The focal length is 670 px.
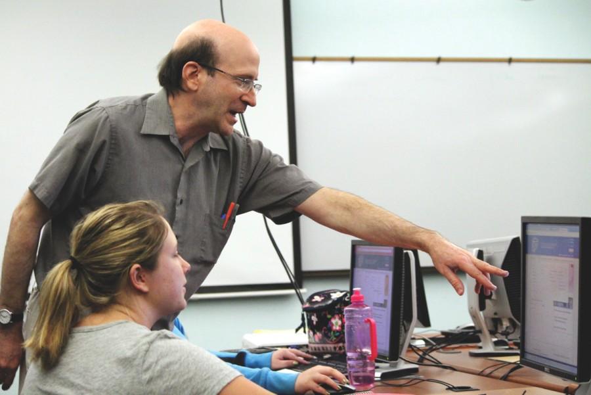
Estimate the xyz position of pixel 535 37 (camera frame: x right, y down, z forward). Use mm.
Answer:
(1528, -1016, 4289)

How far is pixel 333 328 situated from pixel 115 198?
2.96 ft

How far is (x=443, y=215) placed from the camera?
4.04 meters

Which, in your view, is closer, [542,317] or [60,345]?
[60,345]

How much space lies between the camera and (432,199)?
4.04 m

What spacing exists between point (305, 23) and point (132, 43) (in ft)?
3.34

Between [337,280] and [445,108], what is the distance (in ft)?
4.08

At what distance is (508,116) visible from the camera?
418cm

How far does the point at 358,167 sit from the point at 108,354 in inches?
114

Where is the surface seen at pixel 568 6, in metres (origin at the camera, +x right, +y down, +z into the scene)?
(1.75, -1.22, 4.33)

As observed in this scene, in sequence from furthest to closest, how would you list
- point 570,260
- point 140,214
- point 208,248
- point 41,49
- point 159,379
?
point 41,49 → point 208,248 → point 570,260 → point 140,214 → point 159,379

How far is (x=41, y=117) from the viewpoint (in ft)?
11.9

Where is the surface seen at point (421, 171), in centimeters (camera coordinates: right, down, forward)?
(76, -16, 404)

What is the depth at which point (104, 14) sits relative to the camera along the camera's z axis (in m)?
3.75

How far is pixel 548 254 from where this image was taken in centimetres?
177

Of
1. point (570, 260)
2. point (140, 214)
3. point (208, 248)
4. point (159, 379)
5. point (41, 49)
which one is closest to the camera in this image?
point (159, 379)

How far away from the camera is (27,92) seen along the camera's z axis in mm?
3633

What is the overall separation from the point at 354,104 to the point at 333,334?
6.56 feet

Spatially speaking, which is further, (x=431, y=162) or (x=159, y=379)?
(x=431, y=162)

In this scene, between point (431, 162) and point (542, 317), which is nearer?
point (542, 317)

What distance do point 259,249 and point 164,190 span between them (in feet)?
6.26

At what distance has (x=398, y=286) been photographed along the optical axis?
2129mm

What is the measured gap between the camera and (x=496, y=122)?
416 cm
